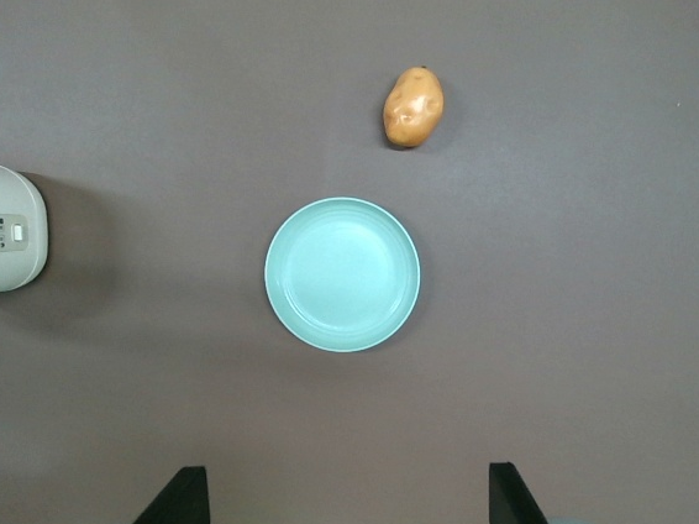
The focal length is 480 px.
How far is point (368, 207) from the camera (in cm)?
59.8
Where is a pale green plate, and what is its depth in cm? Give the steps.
Position in the image: (341, 261)
Opposite edges: (342, 197), (342, 351)
Span in pixels = 351 − 197 = 154 px
Actual span ≈ 19.8 cm
Distance = focal length × actual span / span in pixels = 480 × 19.8 / 154 = 61.7 cm
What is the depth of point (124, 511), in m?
0.687
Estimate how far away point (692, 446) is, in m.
0.659
